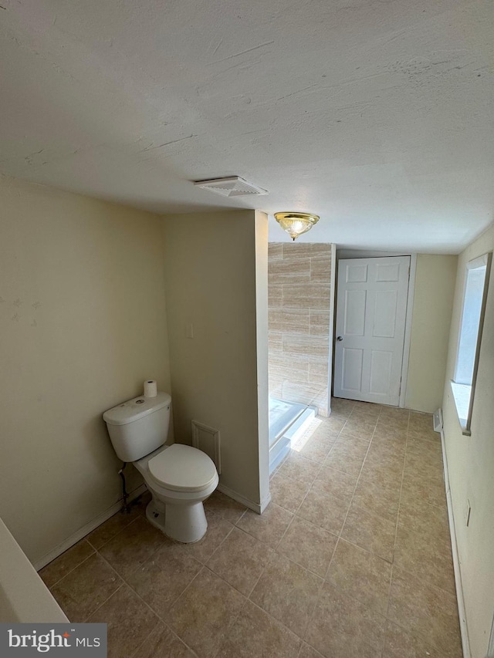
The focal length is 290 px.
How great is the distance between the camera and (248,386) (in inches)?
76.4

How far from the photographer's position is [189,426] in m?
2.31

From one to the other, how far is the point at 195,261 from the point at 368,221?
1.13 metres

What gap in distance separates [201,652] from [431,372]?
323 cm

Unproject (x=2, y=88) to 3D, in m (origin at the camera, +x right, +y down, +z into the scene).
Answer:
(-0.50, -0.49, 0.60)

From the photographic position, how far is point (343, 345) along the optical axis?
375 cm

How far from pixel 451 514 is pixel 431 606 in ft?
2.24

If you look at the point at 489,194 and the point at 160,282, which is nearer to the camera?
the point at 489,194

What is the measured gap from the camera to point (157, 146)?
85 cm

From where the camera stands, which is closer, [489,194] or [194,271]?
[489,194]

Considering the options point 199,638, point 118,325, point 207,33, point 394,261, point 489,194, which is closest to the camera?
point 207,33

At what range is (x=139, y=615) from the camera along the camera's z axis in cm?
142

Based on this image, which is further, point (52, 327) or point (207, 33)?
point (52, 327)

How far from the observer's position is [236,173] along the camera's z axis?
3.47 feet

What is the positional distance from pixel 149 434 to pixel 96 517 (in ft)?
2.02

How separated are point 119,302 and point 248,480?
152 cm

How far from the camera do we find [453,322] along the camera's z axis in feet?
9.62

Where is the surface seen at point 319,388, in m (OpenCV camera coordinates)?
(0.85, 0.69, 3.38)

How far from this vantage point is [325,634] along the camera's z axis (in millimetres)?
1357

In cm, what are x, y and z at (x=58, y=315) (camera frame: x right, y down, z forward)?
(-104, -8, 160)

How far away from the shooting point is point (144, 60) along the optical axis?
1.65 feet

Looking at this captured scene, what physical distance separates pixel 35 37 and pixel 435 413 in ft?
13.4

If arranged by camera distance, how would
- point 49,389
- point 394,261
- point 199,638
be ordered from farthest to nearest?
point 394,261, point 49,389, point 199,638
